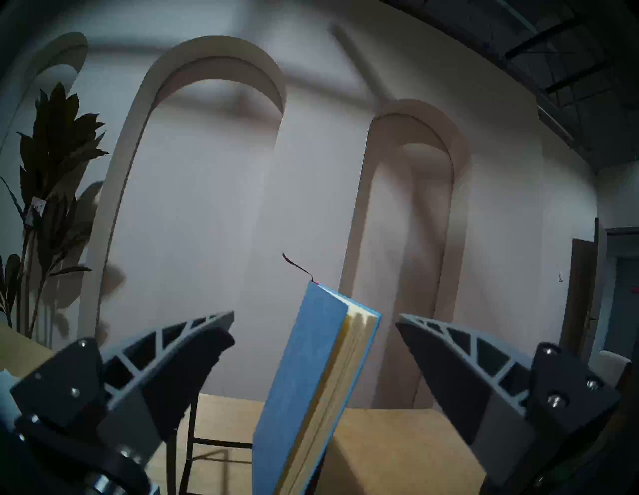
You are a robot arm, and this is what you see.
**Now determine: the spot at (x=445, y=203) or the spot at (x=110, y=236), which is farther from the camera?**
spot at (x=445, y=203)

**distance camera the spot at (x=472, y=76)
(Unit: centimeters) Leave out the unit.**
160

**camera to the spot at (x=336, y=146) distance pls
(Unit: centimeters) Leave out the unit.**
132

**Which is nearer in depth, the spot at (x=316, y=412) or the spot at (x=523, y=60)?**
spot at (x=316, y=412)

